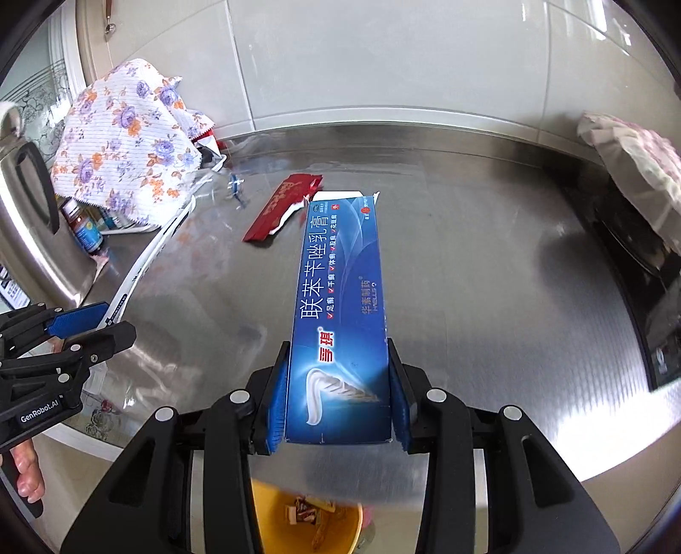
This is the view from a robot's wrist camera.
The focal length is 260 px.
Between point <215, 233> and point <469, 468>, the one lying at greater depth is point <215, 233>.
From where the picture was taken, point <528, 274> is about twenty-two centimetres away.
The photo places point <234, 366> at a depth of nineteen centimetres.
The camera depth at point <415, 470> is thirteen centimetres.
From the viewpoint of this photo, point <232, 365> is nineteen centimetres away.
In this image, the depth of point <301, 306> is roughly eleven centimetres.
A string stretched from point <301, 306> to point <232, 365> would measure twelve centimetres.
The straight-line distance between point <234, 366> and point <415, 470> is fifteen centimetres.
